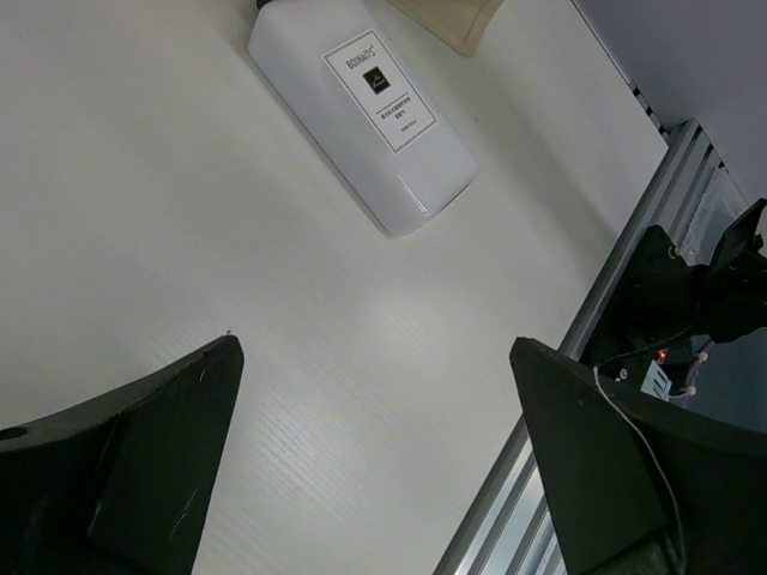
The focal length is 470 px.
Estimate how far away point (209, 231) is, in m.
0.272
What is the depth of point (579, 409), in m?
0.103
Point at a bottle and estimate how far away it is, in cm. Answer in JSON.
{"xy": [324, 53], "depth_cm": 28.2}
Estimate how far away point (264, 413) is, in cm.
26.9
